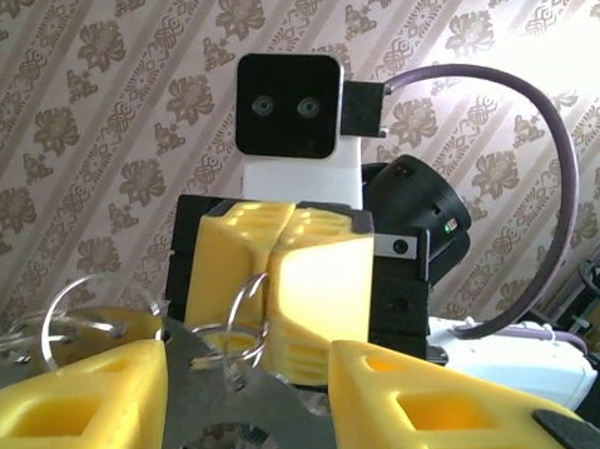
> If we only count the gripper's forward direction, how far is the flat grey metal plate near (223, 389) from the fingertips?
I'd say 0.9 centimetres.
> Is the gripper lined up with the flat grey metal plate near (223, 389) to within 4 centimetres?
Yes.
